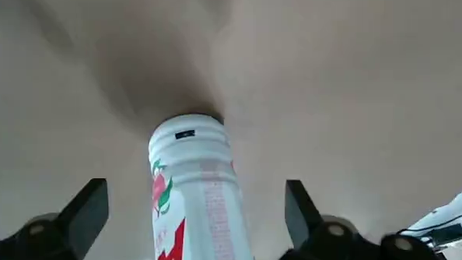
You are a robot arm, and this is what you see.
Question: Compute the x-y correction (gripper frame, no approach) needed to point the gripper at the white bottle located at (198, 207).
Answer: It's 0.2 centimetres to the left and 2.7 centimetres down in the gripper's frame.

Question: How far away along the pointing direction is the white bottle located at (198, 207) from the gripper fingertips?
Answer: The white bottle located at (198, 207): 2.5 centimetres.

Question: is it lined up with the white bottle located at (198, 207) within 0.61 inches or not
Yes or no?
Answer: No

